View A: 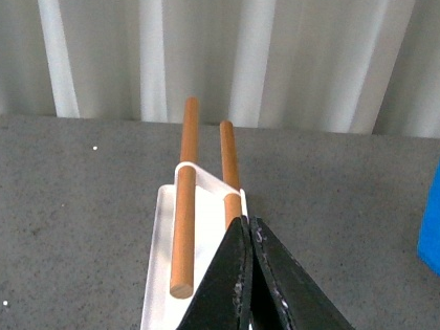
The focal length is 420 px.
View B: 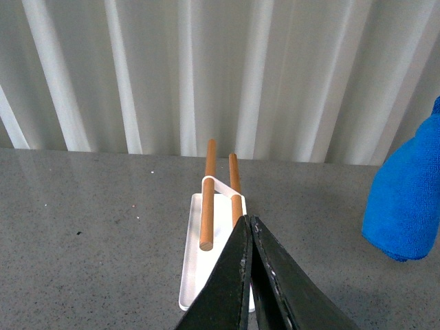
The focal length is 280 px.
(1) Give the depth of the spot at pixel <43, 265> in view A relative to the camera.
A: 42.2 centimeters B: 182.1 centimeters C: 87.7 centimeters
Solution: A: 42.2 centimeters
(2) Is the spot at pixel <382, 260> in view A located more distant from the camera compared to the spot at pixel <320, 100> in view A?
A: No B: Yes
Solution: A: No
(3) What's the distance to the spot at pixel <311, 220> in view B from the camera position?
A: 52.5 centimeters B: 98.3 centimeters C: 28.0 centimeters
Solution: A: 52.5 centimeters
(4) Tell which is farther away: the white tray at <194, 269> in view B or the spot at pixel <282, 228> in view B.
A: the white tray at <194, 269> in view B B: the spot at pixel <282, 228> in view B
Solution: B: the spot at pixel <282, 228> in view B
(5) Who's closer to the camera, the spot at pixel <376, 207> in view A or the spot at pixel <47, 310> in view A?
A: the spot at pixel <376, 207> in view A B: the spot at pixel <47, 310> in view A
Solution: B: the spot at pixel <47, 310> in view A
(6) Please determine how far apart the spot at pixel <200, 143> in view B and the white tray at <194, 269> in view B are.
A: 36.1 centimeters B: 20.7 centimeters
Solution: A: 36.1 centimeters
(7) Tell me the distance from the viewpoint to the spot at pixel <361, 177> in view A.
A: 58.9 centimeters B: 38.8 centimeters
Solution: A: 58.9 centimeters
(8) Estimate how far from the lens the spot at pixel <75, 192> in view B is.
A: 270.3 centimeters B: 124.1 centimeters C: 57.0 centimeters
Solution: C: 57.0 centimeters
